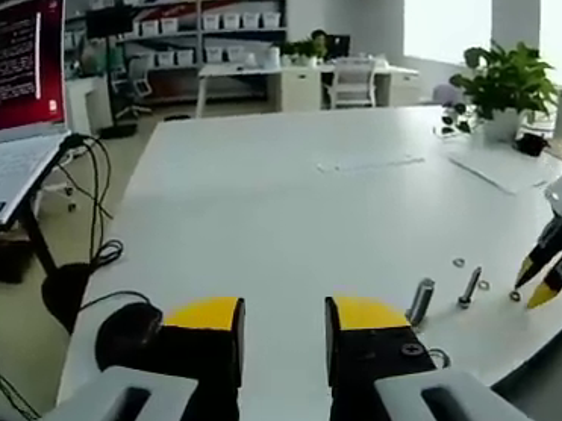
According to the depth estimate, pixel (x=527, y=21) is 77 inches from the camera.
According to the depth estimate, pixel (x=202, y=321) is 4 inches from the camera.
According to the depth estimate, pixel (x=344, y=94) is 124 inches from the camera.
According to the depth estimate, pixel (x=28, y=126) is 16 inches from the camera.
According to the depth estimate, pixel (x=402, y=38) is 164 inches from the camera.
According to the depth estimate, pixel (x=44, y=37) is 14 inches from the camera.
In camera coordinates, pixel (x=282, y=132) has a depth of 40 inches.
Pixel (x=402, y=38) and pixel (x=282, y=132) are 171 inches apart.
